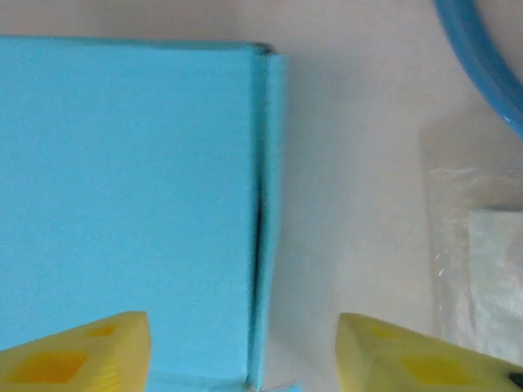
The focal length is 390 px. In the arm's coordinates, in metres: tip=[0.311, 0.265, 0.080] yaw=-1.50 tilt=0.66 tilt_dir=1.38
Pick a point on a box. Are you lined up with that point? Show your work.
Box: pixel (93, 183)
Where the gripper would land if lowered straight down: (353, 237)
Error right in the picture: about -0.075 m
Error up in the picture: about 0.021 m
Picture right, in the arm's axes = (cos(yaw), sin(yaw)) = (cos(-1.50), sin(-1.50)) = (0.071, -0.997)
Picture up, in the arm's axes = (-sin(yaw), cos(yaw)) = (0.997, 0.071)
Move = error right * picture right + error up * picture up = -0.075 * (0.071, -0.997) + 0.021 * (0.997, 0.071) = (0.016, 0.076) m
New position = tip + move = (0.311, 0.265) + (0.016, 0.076) = (0.327, 0.341) m
Length of the move = sqrt(0.016^2 + 0.076^2) = 0.078 m
Lined up (within 0.02 m)? 0.078 >= 0.02, so no
